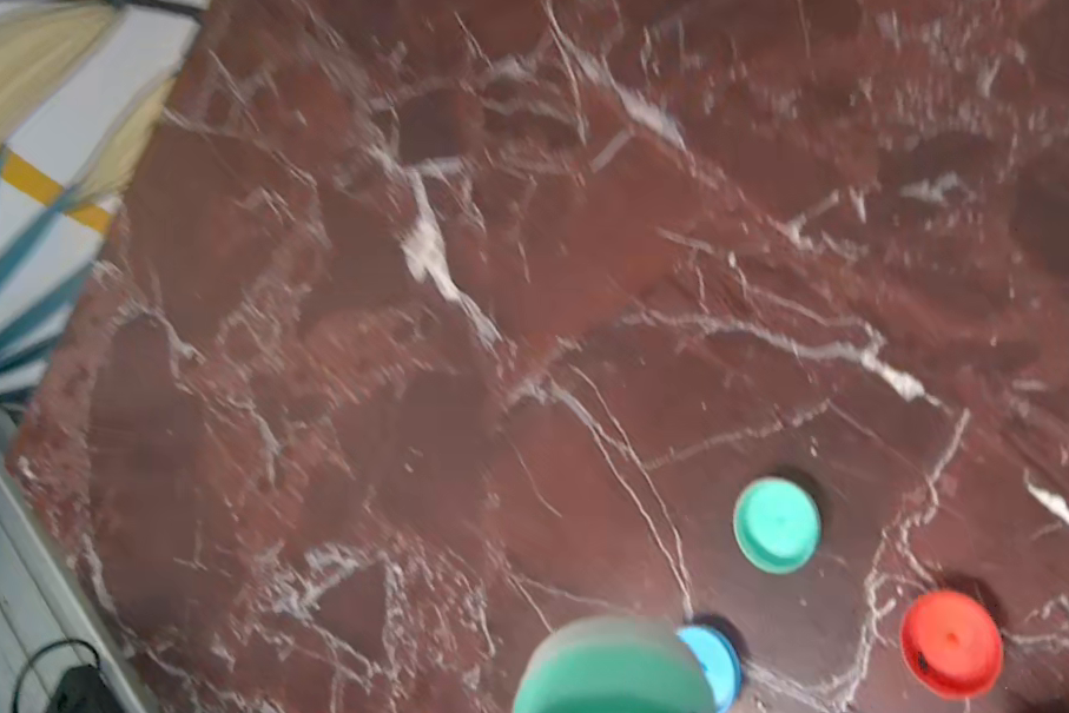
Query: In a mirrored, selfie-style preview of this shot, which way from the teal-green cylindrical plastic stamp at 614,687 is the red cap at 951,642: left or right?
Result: left
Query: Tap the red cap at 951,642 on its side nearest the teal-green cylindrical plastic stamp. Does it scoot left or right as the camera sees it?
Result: right
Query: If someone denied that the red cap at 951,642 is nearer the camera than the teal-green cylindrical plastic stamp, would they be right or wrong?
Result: right
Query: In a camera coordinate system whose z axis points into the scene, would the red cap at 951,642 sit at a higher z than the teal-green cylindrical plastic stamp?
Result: yes
